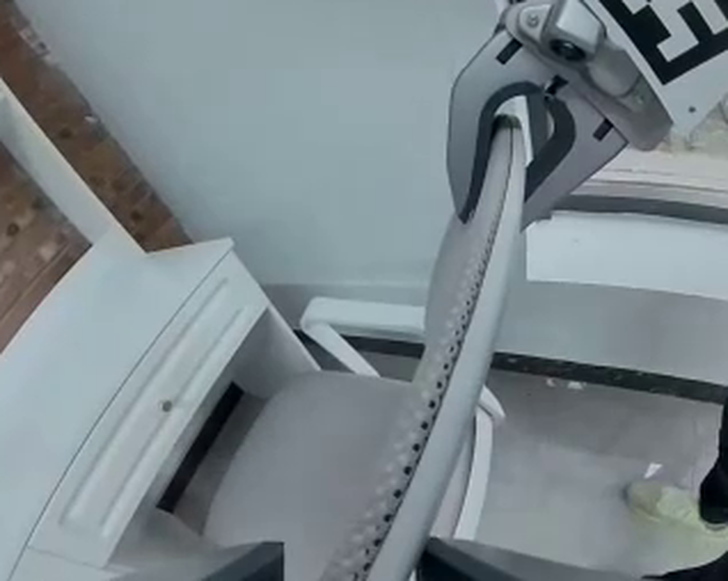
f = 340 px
> Seen from the camera, which is farther off, the point at <653, 490> or the point at <129, 392>?
The point at <653, 490>
> Give an estimate of the distance between the backrest seen at <442, 371> and the point at <390, 174>. Measure in inches.
27.3 in
> In this picture, how far from the camera is the point at <92, 220>, in inches?
29.5 in
> For this image, is the camera closer to the point at <587, 305> or not, when compared with the backrest seen at <442, 371>?
No
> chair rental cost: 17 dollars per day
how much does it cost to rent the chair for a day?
17 dollars
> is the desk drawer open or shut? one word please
shut
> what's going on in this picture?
a gripper camera looks down on a grey padded chair with white arms next to a white desk, with another gripper device at the chair's top and someone's foot off to the right.
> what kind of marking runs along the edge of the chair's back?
a row of small dark dots
